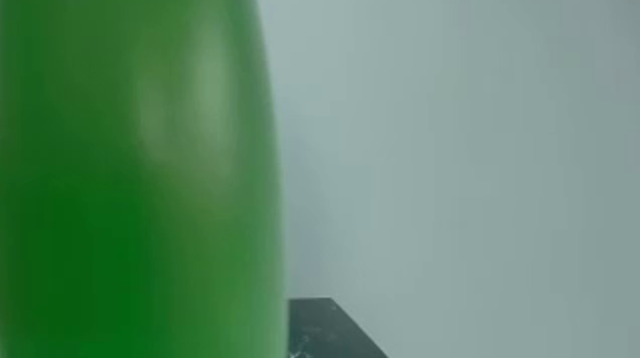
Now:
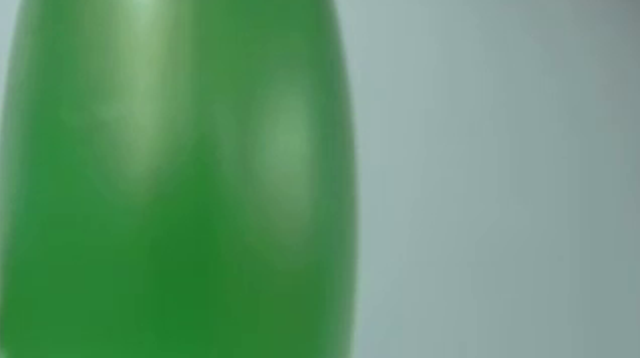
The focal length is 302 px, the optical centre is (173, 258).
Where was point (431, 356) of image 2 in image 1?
[443, 196]
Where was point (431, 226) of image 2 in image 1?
[410, 63]
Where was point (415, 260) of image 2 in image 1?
[402, 97]
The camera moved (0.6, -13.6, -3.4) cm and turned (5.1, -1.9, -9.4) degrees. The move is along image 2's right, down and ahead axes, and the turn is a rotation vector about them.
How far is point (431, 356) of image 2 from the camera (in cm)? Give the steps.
In image 1: (443, 196)
Lens distortion: too large to triangulate
Depth ≈ 35.0 cm
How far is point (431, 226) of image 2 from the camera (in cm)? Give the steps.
In image 1: (410, 63)
Lens distortion: too large to triangulate
Depth ≈ 35.4 cm
